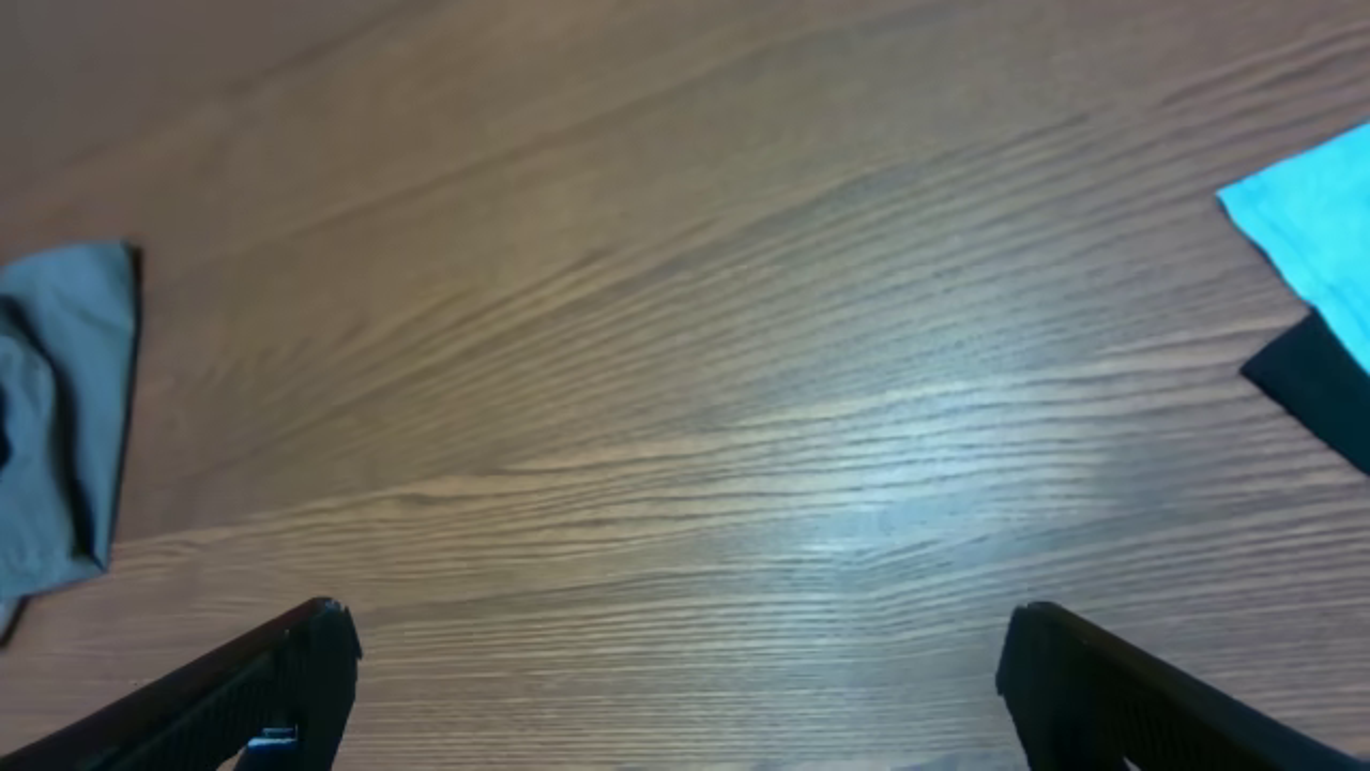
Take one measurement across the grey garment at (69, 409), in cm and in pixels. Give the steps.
Real size ≈ 26.8 cm
Opposite edges: (69, 247), (69, 583)
Size in pixels = 583 - 247 = 336 px
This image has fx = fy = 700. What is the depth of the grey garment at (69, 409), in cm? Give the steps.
Distance from the camera = focal length × real size / size in pixels = 700 × 26.8 / 336 = 55.8 cm
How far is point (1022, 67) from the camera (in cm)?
35.5
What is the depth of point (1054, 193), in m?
0.335
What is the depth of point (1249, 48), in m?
0.319
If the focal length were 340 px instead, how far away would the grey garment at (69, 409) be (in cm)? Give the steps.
Distance from the camera = focal length × real size / size in pixels = 340 × 26.8 / 336 = 27.1 cm
